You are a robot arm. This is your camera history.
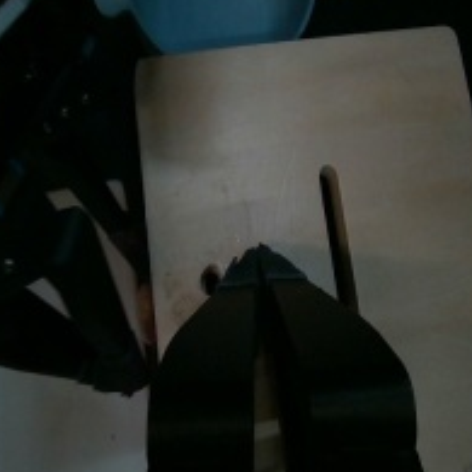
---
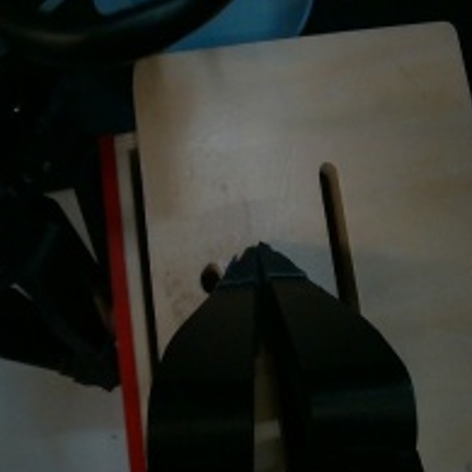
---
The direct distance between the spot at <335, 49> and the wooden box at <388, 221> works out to six centimetres.
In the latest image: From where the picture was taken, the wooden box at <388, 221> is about fifteen centimetres away.
